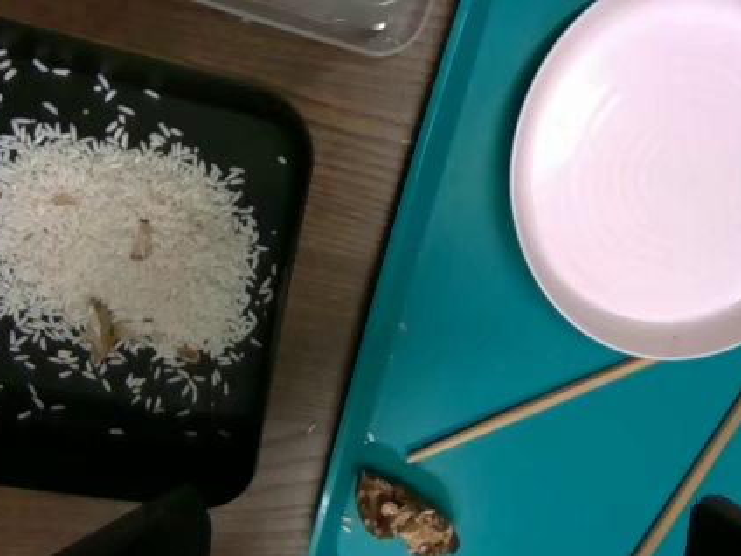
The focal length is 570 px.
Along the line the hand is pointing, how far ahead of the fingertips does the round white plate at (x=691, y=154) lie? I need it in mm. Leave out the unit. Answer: 225
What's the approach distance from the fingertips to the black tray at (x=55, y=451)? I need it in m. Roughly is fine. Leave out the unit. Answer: 0.15
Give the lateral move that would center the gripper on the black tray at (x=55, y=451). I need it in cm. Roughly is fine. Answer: left: 19
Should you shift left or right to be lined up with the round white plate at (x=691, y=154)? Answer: right
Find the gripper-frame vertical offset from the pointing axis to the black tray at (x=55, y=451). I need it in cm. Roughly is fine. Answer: down: 11
